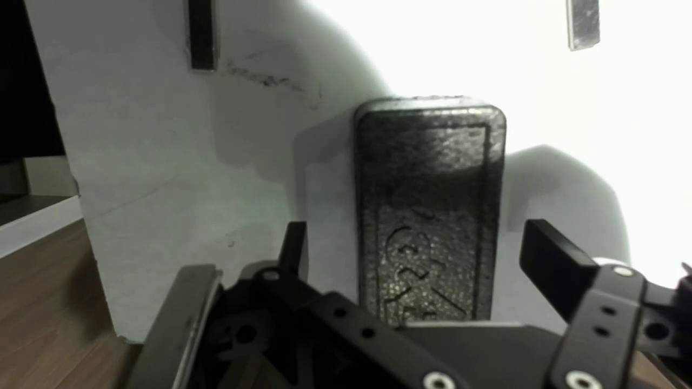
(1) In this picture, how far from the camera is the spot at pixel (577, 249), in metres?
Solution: About 0.131 metres.
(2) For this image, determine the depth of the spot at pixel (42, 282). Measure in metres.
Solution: About 0.581 metres.
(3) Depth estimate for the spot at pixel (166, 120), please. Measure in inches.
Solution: About 6.7 inches.
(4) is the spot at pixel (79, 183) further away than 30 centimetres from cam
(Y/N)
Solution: N.
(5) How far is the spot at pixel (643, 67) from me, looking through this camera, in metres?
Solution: About 0.147 metres.
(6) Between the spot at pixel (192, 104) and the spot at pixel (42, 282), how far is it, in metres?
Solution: About 0.586 metres.
